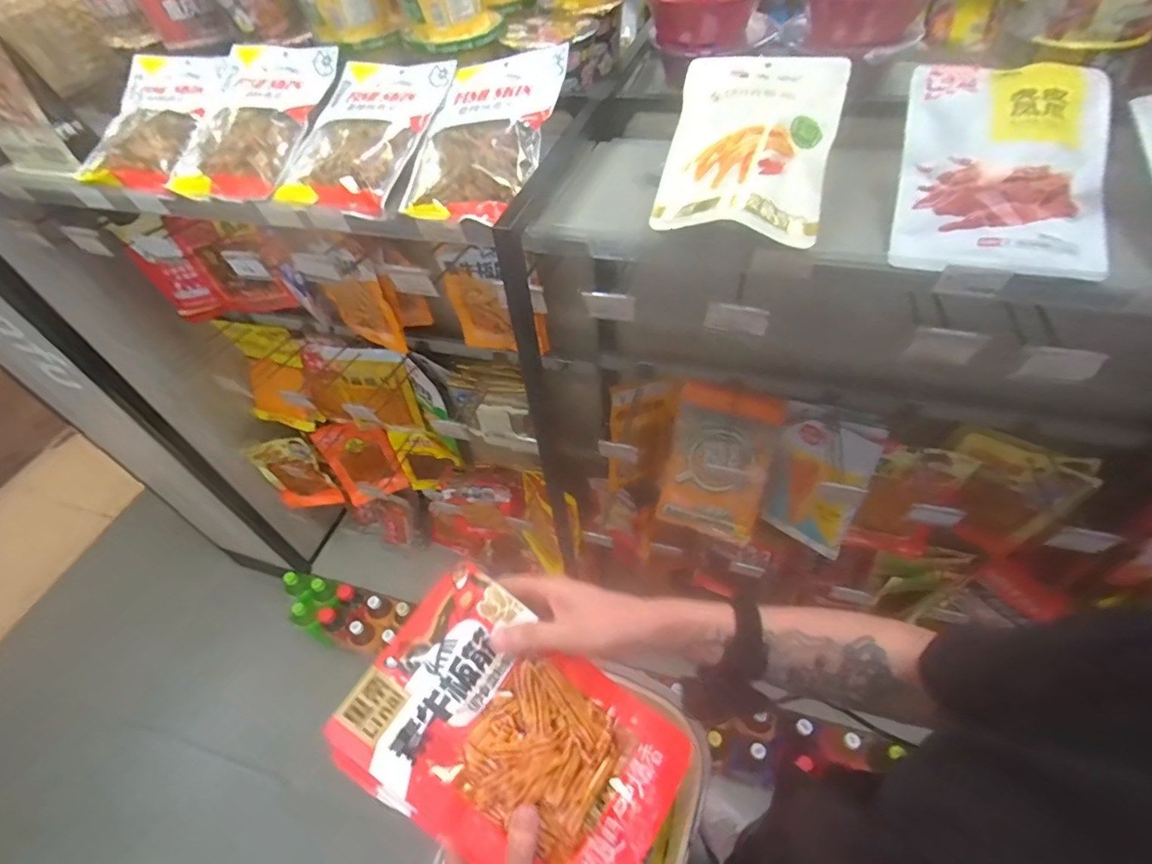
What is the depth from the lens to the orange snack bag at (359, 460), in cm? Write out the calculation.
Edges: (329, 423), (367, 504)
True size across the view: about 22.7 cm
Size in the image = sqrt((367 - 329)^2 + (504 - 423)^2) = 89 px
Focal length: about 540 px
Depth = focal length * true size / size in the image = 540 * 22.7 / 89 = 137.7 cm
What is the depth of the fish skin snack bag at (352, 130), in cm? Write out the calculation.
Edges: (273, 198), (455, 62)
True size across the view: about 28.0 cm
Size in the image = sqrt((455 - 273)^2 + (198 - 62)^2) = 227 px
Depth = focal length * true size / size in the image = 540 * 28.0 / 227 = 66.6 cm
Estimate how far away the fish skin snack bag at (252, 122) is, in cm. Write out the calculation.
Edges: (167, 187), (338, 50)
True size across the view: about 28.2 cm
Size in the image = sqrt((338 - 167)^2 + (187 - 50)^2) = 219 px
Depth = focal length * true size / size in the image = 540 * 28.2 / 219 = 69.5 cm
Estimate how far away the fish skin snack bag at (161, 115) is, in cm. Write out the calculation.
Edges: (77, 180), (226, 59)
True size across the view: about 25.9 cm
Size in the image = sqrt((226 - 77)^2 + (180 - 59)^2) = 192 px
Depth = focal length * true size / size in the image = 540 * 25.9 / 192 = 72.8 cm
